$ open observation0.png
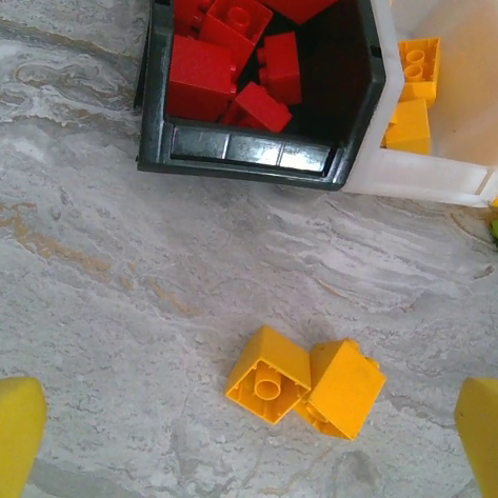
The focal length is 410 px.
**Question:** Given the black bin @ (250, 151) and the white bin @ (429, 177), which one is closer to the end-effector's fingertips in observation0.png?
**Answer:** The black bin

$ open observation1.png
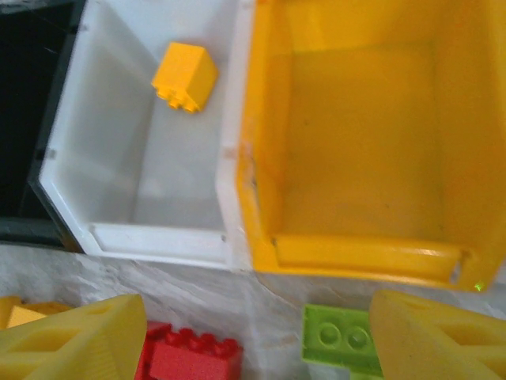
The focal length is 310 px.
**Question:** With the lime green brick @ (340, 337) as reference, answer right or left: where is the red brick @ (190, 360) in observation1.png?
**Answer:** Left

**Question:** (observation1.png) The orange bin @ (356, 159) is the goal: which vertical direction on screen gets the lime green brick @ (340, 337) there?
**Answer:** Up

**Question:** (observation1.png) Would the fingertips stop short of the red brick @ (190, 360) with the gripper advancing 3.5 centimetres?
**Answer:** Yes

